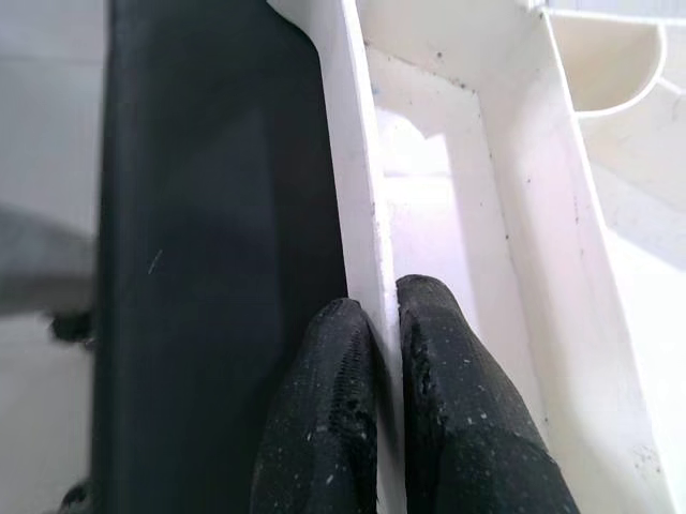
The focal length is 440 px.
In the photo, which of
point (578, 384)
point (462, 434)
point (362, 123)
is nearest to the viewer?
point (462, 434)

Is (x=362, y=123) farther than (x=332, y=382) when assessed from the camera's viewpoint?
Yes

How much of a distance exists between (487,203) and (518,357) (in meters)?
0.053

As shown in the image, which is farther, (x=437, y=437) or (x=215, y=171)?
(x=215, y=171)

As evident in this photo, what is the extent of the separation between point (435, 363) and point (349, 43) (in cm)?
7.1

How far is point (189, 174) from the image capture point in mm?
138

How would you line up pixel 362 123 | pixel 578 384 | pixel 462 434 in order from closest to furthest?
pixel 462 434
pixel 362 123
pixel 578 384

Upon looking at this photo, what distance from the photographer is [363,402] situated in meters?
0.064

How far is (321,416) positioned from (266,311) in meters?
0.069

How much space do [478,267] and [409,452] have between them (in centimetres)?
9.3

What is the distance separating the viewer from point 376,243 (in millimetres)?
84

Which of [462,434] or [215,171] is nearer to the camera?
[462,434]

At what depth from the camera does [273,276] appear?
131 millimetres

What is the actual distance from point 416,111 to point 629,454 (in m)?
0.121

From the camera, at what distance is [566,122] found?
13.1 centimetres

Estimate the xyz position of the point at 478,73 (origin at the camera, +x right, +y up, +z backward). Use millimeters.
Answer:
(53, 66, -163)

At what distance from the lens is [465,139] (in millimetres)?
160

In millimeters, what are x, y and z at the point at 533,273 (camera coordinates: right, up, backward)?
(64, -8, -143)

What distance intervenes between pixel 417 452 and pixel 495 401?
0.013 metres

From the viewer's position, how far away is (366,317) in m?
0.087

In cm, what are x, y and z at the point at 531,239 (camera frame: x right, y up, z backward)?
(6.4, 0.4, -14.4)

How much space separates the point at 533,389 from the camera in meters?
0.139

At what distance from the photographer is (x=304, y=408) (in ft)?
0.205
